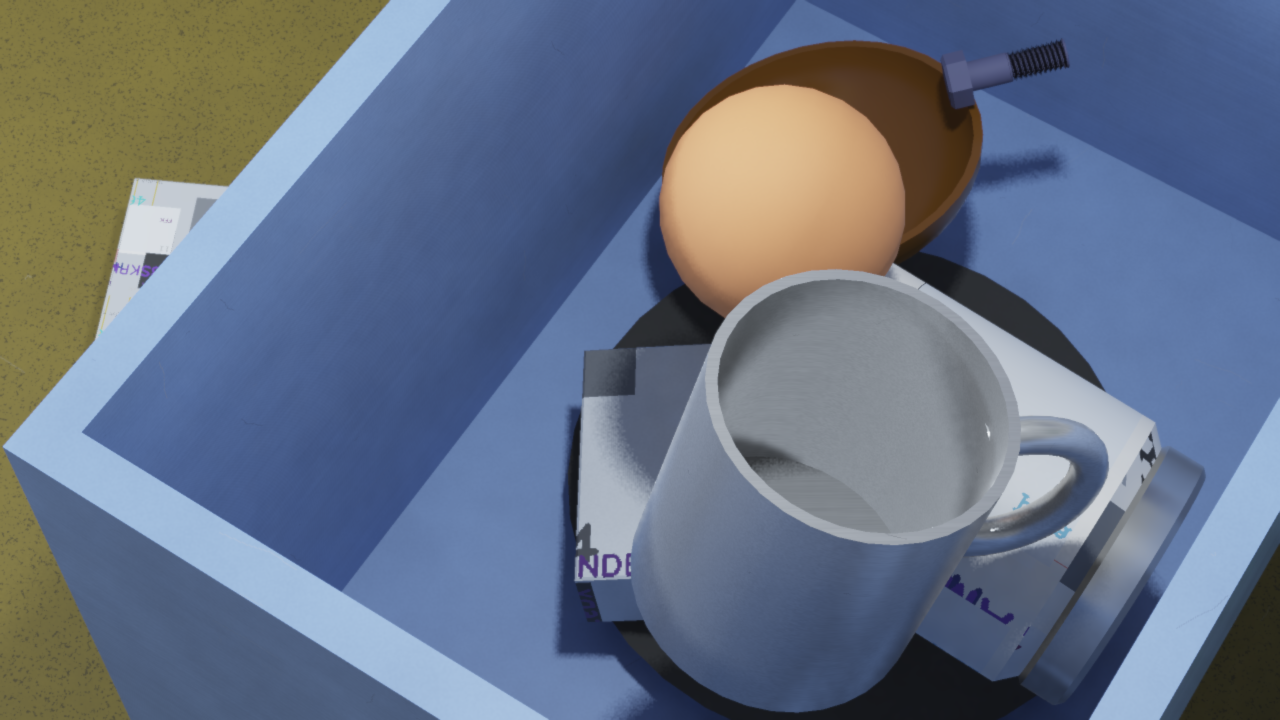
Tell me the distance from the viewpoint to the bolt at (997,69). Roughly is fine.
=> 31 in
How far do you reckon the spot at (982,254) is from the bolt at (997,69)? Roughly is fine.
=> 4 in
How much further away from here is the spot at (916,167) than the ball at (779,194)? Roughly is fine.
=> 7 in
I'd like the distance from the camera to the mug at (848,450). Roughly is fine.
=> 27 in
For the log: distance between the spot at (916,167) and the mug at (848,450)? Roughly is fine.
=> 7 in
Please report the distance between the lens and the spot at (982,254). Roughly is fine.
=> 34 in
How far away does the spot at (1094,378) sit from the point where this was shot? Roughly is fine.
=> 33 in
